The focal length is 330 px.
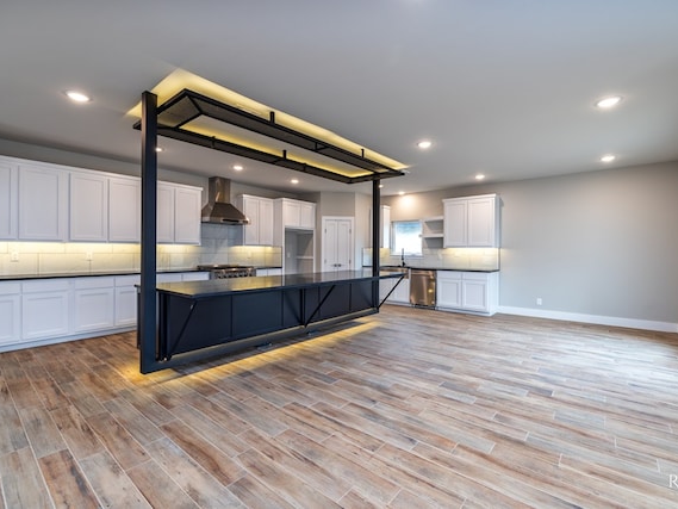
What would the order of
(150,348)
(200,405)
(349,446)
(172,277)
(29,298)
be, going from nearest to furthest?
1. (349,446)
2. (200,405)
3. (150,348)
4. (29,298)
5. (172,277)

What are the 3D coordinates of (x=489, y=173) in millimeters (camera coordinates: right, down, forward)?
(2676, -1442, 5867)

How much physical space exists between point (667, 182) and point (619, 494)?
5.42 metres

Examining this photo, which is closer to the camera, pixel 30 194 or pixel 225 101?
pixel 225 101

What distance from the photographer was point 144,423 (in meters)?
2.35

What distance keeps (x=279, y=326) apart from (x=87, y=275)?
2636mm

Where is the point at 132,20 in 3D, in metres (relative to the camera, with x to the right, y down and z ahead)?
(-1.27, -1.44, 2.05)

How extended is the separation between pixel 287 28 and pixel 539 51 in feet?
5.70

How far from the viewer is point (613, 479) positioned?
5.88 feet

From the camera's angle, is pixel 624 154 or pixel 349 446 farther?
pixel 624 154

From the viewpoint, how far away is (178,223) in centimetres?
556

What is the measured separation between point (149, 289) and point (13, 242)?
9.50 ft

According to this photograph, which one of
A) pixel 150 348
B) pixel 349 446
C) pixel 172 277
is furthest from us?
pixel 172 277

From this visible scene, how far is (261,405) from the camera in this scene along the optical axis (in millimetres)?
2644

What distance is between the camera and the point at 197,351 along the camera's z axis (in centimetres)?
355

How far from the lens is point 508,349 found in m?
4.12

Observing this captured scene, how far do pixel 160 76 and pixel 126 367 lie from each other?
2.83 metres

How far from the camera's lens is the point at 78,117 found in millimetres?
3526

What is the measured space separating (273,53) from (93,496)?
2840 millimetres

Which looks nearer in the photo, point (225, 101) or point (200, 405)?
point (200, 405)

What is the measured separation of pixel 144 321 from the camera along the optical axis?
3038 mm

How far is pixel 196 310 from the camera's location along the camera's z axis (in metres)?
3.49

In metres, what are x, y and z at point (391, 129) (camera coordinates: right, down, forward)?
(0.61, -1.45, 3.83)
